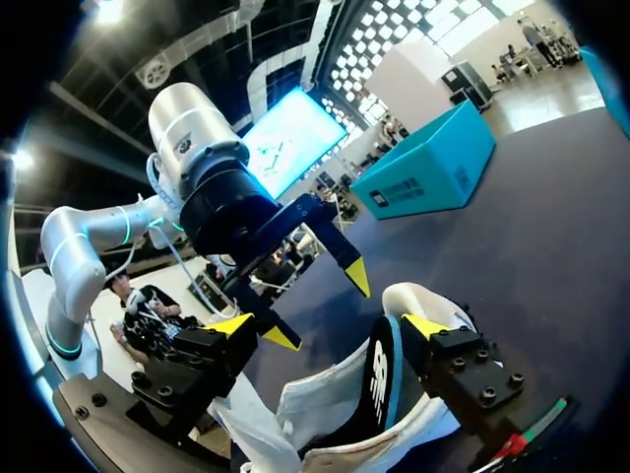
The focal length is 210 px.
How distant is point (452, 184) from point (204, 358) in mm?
404

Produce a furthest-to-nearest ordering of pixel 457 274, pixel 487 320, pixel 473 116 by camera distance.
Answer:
pixel 473 116
pixel 457 274
pixel 487 320

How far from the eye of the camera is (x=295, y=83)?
5.115 metres

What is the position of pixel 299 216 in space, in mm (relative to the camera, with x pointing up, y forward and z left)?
(23, 179, 25)

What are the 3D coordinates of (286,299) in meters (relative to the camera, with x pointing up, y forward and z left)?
(-0.210, 0.741, 0.155)

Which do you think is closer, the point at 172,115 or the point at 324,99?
the point at 172,115

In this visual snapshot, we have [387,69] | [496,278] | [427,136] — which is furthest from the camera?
[387,69]

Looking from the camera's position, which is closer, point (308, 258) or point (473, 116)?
point (473, 116)

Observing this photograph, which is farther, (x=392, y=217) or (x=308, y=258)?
(x=308, y=258)

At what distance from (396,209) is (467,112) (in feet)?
1.076

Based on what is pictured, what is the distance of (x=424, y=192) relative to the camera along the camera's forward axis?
15.39 inches

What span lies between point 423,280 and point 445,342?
0.238 meters

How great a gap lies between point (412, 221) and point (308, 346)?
0.360 metres

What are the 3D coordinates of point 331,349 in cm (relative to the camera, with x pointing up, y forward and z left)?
(-17.7, 31.1, -0.4)

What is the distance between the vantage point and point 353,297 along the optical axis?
1.317 ft

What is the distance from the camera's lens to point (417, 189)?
0.402 metres

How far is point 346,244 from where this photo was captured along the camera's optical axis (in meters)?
0.186

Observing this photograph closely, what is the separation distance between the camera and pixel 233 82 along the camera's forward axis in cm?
366.9

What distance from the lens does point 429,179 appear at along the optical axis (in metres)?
0.352

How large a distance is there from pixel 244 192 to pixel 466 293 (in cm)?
24.7

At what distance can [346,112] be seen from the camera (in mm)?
6219

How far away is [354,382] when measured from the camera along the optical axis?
0.458 ft

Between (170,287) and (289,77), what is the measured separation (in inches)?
258.97
